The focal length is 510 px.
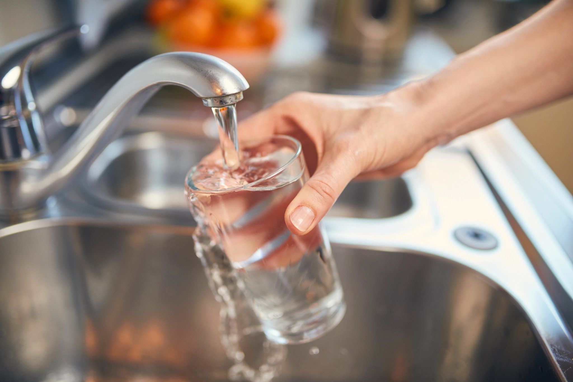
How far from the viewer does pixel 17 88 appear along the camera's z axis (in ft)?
1.77

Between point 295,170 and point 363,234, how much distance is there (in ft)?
0.70

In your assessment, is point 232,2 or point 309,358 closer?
point 309,358

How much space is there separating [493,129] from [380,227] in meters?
0.41

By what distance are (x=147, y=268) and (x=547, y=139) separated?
2210 millimetres

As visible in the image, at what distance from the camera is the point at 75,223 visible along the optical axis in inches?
24.2

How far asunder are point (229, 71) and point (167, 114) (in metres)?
0.57

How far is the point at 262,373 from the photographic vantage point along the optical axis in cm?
66

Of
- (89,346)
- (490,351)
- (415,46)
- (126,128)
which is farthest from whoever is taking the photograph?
(415,46)

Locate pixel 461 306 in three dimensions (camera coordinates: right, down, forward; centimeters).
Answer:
(20, 13, 58)

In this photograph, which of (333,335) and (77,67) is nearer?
(333,335)

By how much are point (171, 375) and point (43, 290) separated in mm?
192

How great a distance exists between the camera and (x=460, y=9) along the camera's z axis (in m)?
2.07

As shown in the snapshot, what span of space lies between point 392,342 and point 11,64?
528 mm

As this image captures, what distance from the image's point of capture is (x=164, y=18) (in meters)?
1.09

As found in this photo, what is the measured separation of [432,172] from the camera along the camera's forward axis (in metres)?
0.78

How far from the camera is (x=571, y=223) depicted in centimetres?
64

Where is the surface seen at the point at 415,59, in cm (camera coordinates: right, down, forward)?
(34, -35, 135)

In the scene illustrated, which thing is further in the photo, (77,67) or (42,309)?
(77,67)

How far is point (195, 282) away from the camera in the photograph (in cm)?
64

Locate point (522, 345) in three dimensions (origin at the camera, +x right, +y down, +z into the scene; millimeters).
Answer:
(231, 151, 503)

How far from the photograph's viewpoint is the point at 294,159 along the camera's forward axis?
0.42 metres

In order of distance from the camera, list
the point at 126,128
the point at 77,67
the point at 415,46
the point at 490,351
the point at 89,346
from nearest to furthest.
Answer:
the point at 490,351
the point at 89,346
the point at 126,128
the point at 77,67
the point at 415,46
